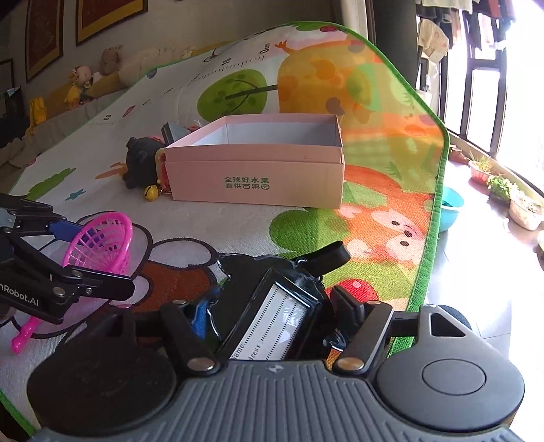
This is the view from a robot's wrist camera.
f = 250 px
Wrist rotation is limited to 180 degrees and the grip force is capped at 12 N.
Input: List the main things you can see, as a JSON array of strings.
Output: ["open pink box", "colorful cartoon mat", "black robot gripper", "pink mesh object with a handle", "black item with a white label", "stuffed toys", "picture frames", "potted plants", "hanging clothes"]
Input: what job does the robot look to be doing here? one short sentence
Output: It seems to be handling small items on a colorful mat, possibly to put them in the open pink box.
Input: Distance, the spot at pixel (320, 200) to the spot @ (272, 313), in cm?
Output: The distance is about 16.7 centimeters.
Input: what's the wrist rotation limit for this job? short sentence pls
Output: The wrist rotation limit is 180 degrees.
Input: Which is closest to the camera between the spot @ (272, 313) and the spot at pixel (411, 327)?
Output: The spot at pixel (411, 327) is nearer.
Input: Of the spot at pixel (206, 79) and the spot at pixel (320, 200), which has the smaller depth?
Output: Pretty sure it's the spot at pixel (320, 200).
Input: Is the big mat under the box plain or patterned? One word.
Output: Patterned
